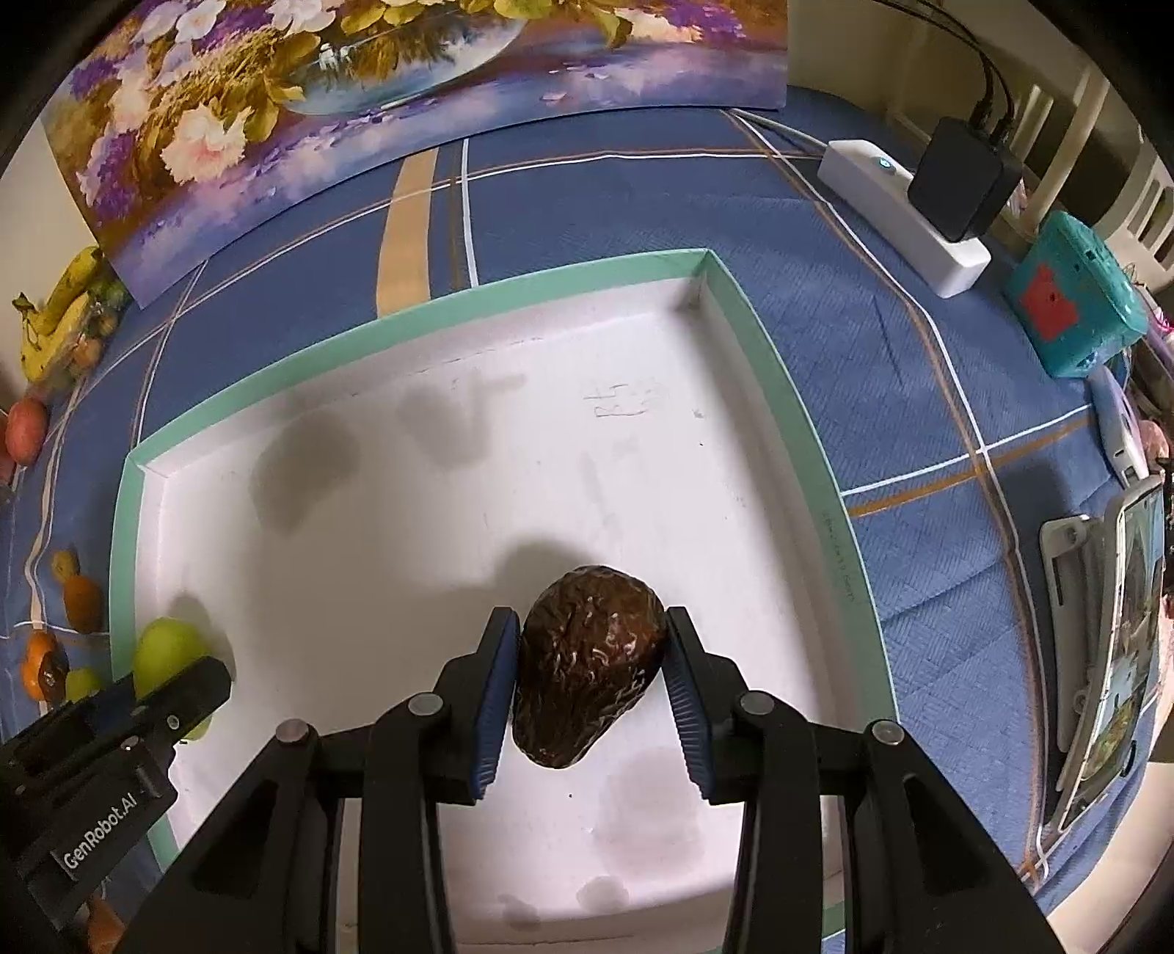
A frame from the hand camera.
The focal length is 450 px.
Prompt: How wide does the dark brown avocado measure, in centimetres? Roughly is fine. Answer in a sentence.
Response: A grasp on the dark brown avocado requires a jaw opening of about 3 cm.

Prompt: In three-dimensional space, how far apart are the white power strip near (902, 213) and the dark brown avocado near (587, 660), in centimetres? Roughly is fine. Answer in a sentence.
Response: The segment joining the white power strip and the dark brown avocado has a length of 27 cm.

